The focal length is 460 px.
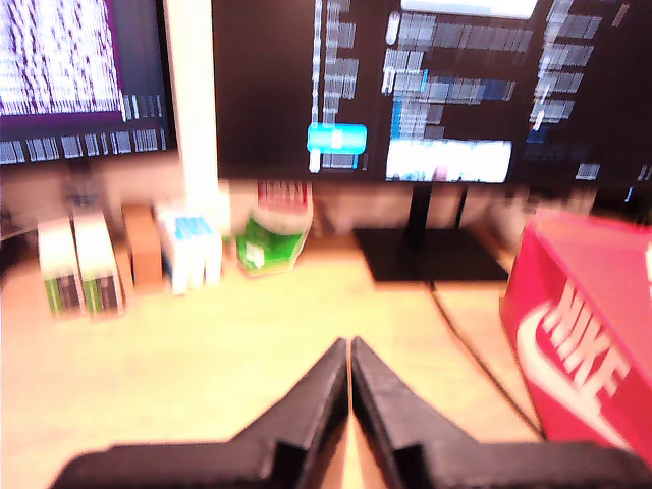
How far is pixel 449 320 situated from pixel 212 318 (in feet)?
0.83

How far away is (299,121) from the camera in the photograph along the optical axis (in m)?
0.49

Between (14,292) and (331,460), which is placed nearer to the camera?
(331,460)

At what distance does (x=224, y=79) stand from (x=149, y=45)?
9.1cm

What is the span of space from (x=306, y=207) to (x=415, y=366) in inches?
10.14

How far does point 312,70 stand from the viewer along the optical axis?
0.48 meters

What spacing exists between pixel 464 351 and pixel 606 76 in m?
0.36

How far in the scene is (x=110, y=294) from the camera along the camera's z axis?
1.487 ft

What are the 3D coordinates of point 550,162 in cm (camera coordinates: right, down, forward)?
(25.5, -11.0, 55.3)

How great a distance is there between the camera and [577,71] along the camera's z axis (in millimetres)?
520

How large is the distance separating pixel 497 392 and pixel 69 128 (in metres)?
0.49

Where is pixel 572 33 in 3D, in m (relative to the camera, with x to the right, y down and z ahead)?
(0.255, -0.241, 0.504)

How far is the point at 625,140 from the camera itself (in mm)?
557

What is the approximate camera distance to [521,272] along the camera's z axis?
46.0 centimetres

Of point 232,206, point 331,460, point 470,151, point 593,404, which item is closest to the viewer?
point 331,460

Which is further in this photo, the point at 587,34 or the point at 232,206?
the point at 232,206

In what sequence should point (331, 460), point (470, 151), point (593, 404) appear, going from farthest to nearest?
1. point (470, 151)
2. point (593, 404)
3. point (331, 460)

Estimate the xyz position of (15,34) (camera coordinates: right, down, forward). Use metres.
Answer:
(-0.298, -0.204, 0.424)

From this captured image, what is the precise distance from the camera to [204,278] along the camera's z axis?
539mm

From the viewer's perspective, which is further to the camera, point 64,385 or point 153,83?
point 153,83

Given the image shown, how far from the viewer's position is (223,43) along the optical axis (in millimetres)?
455

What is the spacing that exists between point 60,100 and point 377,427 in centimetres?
50.8

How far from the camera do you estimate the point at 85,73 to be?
1.515ft
